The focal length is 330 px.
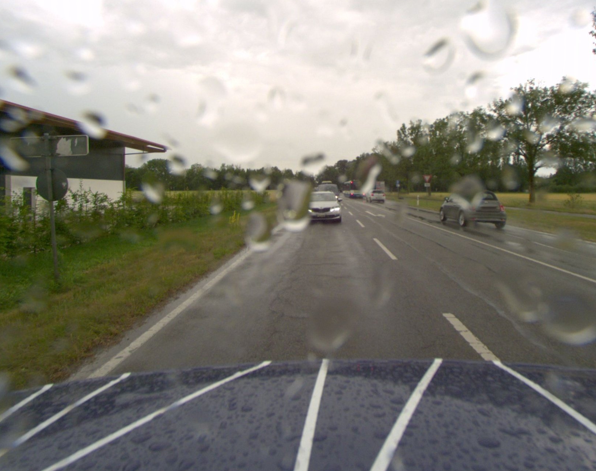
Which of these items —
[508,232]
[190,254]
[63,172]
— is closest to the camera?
[190,254]

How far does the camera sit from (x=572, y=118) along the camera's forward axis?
24.5m

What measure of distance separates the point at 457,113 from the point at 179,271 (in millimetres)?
43643

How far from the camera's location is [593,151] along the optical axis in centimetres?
2266

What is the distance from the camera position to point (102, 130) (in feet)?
93.5

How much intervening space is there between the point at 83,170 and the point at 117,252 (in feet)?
94.2

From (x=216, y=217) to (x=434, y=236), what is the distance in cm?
1484

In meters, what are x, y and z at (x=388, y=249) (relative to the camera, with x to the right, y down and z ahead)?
(2.45, 0.34, 8.80)

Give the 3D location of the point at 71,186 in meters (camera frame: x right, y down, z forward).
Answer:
(-20.97, -4.75, 32.85)

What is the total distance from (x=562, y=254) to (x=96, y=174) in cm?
3989

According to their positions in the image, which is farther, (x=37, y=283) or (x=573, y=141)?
(x=573, y=141)

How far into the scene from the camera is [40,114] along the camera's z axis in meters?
22.5

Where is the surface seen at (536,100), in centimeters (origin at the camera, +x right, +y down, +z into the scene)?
(1957, -1094, 2441)

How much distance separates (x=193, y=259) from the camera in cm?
841

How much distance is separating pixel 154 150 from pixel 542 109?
3956 cm

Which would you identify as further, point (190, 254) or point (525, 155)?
point (525, 155)

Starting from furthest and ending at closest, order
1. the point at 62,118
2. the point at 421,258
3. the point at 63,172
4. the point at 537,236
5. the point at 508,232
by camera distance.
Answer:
the point at 63,172 > the point at 62,118 > the point at 508,232 > the point at 537,236 > the point at 421,258

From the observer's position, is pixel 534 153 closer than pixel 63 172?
Yes

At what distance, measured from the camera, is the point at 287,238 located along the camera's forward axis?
37.0 feet

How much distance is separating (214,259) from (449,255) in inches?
213

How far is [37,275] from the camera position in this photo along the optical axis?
26.8 feet

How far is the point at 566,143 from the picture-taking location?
25.5 metres

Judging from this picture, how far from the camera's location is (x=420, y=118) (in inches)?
2068
